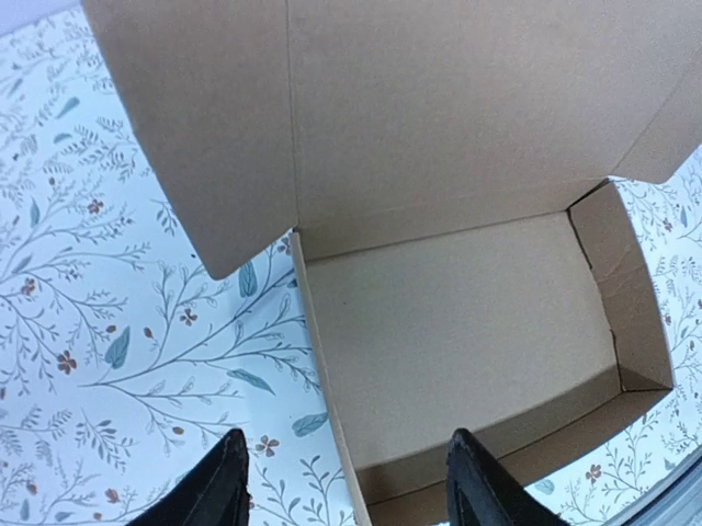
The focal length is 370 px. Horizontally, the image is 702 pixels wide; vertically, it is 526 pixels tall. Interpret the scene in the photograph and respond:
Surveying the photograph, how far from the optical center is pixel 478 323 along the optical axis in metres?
0.265

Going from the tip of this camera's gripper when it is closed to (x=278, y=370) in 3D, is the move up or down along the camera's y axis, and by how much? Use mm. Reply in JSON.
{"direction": "down", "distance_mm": 23}

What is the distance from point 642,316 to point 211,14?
1.115ft

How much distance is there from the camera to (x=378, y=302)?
262 mm

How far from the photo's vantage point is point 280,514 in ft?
0.688

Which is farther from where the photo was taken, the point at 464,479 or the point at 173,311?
the point at 173,311

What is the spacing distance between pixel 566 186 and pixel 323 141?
0.696 ft

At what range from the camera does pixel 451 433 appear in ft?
0.781

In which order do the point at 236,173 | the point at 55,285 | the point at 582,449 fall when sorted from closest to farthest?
the point at 236,173 → the point at 582,449 → the point at 55,285

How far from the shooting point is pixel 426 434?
0.236 metres

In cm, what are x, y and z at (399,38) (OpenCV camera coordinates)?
(1.8, -7.5, 11.3)

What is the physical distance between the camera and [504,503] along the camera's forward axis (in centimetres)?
5.7

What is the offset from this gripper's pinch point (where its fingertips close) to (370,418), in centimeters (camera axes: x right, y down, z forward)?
(1.5, 5.6, 14.4)

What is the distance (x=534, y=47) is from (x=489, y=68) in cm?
2.4

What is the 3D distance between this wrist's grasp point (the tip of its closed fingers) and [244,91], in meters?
0.111

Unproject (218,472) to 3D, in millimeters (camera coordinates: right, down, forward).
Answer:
(-28, 47, 69)

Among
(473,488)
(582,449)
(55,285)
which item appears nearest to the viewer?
(473,488)

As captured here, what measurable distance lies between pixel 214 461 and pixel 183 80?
99 mm

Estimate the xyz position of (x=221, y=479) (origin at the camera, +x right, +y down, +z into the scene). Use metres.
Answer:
(-0.028, 0.049, 0.069)

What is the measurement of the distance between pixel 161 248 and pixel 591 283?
1.183 feet

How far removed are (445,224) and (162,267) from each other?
0.210 meters

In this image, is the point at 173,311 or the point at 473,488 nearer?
the point at 473,488

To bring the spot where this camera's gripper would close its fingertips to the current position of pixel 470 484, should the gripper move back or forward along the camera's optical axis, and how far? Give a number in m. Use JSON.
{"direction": "back", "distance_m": 0.019}

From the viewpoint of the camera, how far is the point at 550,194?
0.262m

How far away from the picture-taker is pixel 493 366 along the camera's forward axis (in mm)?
256

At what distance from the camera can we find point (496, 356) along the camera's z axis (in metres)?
0.259

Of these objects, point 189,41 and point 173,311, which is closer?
point 189,41
